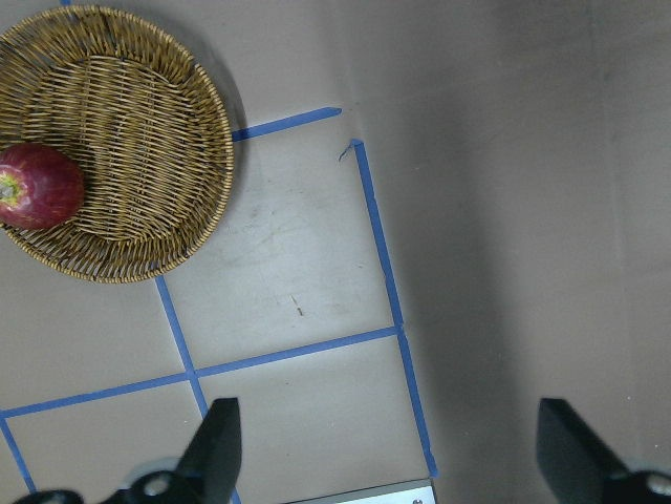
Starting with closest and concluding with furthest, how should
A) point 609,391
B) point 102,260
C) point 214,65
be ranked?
point 214,65
point 102,260
point 609,391

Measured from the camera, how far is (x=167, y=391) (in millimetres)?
567

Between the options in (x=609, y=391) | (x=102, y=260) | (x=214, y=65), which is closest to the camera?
(x=214, y=65)

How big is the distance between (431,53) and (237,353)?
0.375 metres

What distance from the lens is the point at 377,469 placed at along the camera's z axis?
589 mm

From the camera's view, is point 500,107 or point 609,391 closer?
point 500,107

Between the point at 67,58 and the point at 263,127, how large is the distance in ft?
0.641

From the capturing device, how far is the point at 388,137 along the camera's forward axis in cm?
48.6

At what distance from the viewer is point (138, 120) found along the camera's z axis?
48.1 cm

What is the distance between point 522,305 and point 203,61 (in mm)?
411

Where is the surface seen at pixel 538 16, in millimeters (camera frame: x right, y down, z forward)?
(180, -218, 452)

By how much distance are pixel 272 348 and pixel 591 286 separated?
0.354 m

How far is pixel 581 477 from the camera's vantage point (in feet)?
0.368

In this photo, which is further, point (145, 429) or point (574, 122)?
point (145, 429)

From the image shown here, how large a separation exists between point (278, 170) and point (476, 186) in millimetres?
202

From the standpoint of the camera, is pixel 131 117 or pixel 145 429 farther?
pixel 145 429

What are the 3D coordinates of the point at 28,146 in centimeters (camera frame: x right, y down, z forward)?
(-28.8, -9.6, 44.4)

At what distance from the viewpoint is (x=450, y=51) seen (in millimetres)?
463

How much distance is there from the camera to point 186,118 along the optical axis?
0.481 meters

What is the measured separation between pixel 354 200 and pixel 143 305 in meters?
0.260

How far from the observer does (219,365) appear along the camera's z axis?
558mm

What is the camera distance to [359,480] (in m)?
0.594

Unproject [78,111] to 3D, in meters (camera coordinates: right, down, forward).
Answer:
(-0.262, -0.138, 0.480)
